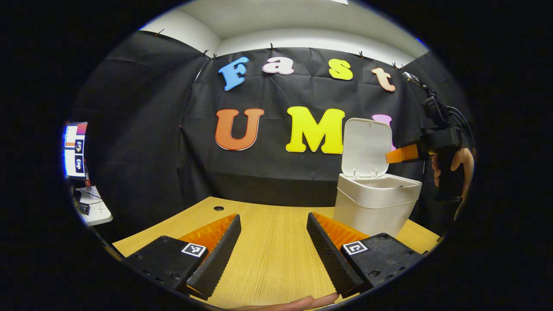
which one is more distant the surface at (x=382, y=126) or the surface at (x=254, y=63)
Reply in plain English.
Of the surface at (x=382, y=126) and the surface at (x=254, y=63), the camera is farther from the surface at (x=254, y=63).
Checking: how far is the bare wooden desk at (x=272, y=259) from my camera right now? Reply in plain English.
The depth of the bare wooden desk at (x=272, y=259) is 11.6 in.
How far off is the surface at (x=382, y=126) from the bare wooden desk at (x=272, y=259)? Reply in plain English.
The straight-line distance between the bare wooden desk at (x=272, y=259) and the surface at (x=382, y=126) is 21.7 in.
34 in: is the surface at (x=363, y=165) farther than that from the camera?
Nope.
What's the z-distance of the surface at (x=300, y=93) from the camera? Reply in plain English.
From where the picture was taken, the surface at (x=300, y=93) is about 29.3 in away.
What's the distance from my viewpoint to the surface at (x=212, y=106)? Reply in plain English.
Seen from the camera, the surface at (x=212, y=106) lies at a depth of 30.3 in.
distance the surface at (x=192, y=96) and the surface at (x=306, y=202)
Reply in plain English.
distance from the surface at (x=192, y=96) to the surface at (x=306, y=202) is roughly 42.0 in
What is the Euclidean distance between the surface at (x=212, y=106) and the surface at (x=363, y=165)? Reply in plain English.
Measured in 3D, the distance from the surface at (x=212, y=106) to the surface at (x=363, y=165) is 35.0 in.
